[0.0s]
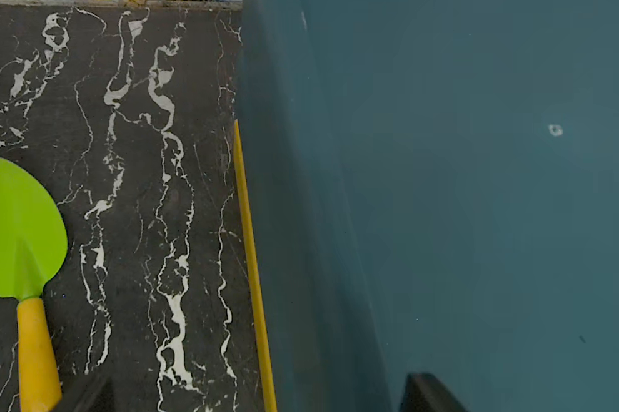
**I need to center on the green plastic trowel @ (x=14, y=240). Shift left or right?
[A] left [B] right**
[A] left

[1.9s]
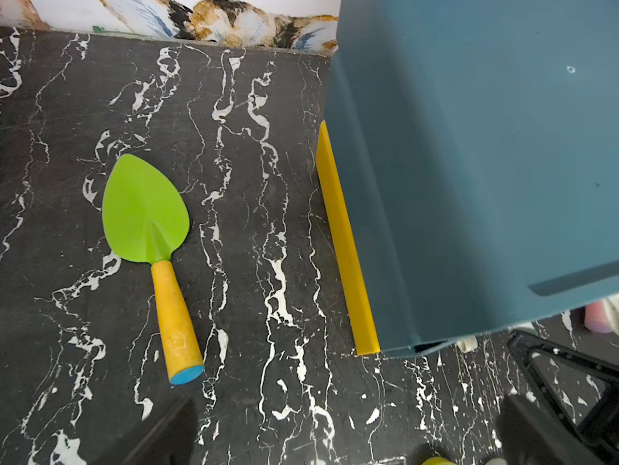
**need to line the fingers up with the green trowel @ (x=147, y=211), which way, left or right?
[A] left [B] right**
[A] left

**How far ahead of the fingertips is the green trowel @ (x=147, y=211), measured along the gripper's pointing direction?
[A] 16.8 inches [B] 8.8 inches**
[B] 8.8 inches

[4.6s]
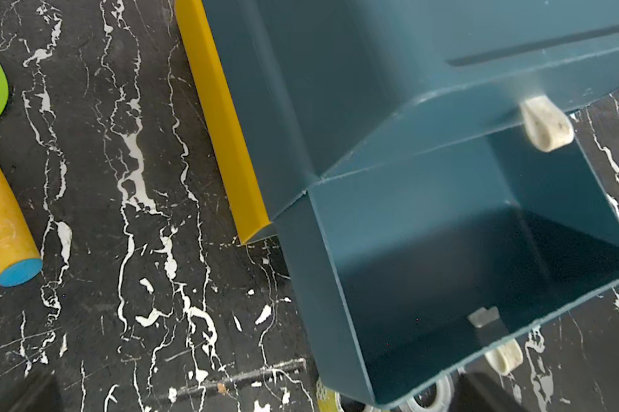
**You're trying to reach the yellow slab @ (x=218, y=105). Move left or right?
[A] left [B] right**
[A] left

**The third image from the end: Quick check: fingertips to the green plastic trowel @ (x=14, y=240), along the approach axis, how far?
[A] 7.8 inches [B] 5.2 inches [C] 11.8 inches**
[A] 7.8 inches

